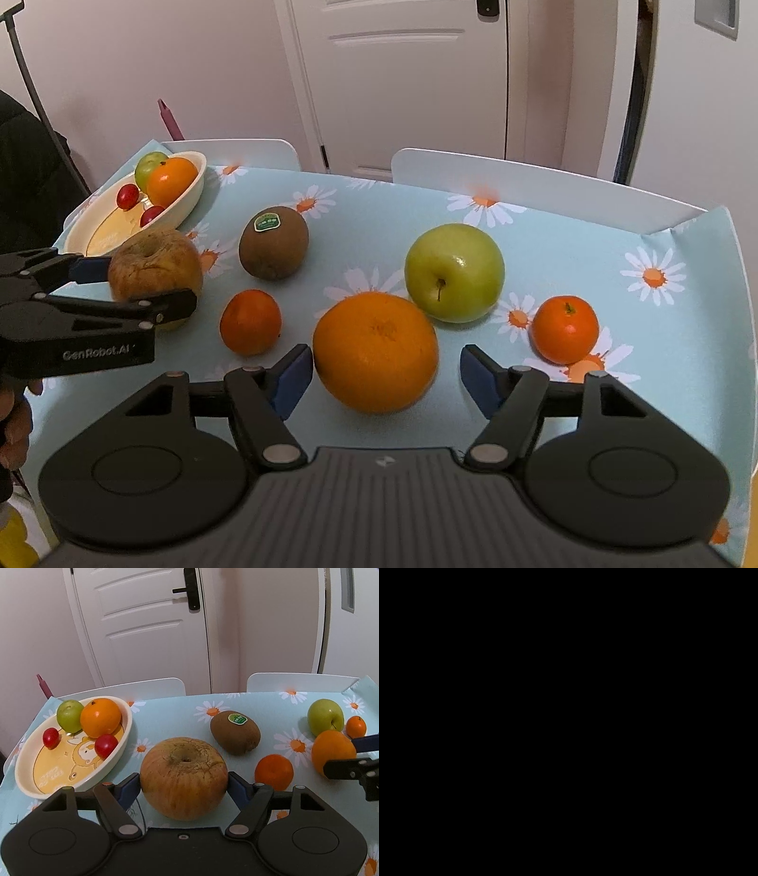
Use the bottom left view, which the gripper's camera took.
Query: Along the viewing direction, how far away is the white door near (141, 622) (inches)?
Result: Approx. 39.6 in.
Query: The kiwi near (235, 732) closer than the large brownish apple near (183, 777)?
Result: Nope.
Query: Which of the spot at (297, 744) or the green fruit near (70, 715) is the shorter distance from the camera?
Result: The spot at (297, 744).
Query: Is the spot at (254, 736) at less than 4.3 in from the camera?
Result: Nope.
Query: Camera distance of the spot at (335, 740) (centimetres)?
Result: Approx. 14.8 cm.
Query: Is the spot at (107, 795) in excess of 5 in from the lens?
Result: Nope.
